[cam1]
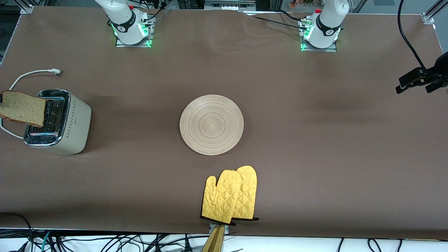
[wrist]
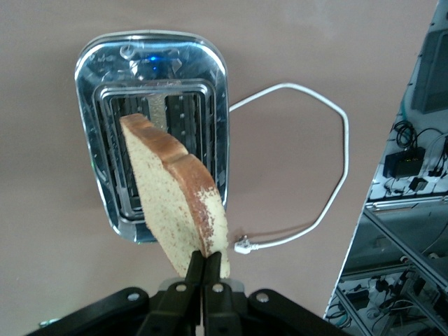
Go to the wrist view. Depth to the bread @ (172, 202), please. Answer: Approx. 161 millimetres
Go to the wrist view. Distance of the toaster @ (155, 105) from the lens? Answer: Approx. 276 millimetres
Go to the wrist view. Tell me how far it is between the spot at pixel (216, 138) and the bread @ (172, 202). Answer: Approx. 157 millimetres
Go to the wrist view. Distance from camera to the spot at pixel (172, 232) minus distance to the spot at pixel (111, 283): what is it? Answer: Approx. -430 millimetres
